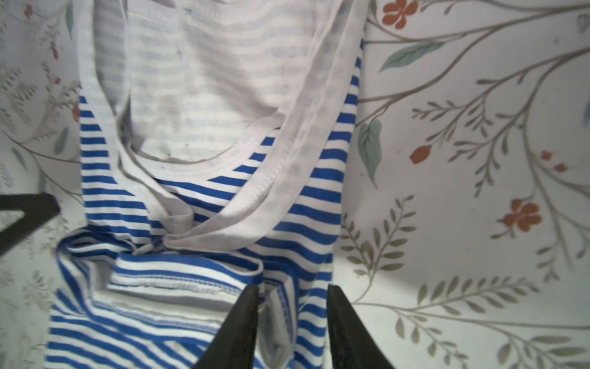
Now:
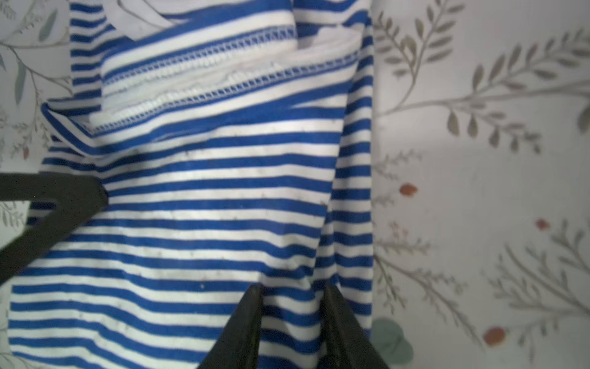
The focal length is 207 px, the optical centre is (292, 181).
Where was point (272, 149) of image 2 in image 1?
hidden
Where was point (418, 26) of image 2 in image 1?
[376, 236]
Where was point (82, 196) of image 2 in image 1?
moved
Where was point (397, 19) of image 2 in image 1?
[359, 226]
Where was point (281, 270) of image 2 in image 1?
out of view
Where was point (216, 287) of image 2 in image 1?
out of view
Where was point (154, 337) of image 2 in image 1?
out of view
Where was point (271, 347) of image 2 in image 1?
out of view
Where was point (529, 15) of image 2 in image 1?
[467, 252]
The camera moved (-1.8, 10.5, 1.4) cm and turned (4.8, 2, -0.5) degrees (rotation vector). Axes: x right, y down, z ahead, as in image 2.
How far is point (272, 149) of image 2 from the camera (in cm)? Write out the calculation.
Same point in image 1: hidden, so can't triangulate
Depth by eye: about 9.8 cm
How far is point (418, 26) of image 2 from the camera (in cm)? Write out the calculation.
Same point in image 1: (376, 236)
Lens distortion: small, but non-square pixels can throw off triangulation
Depth by eye: about 9.6 cm
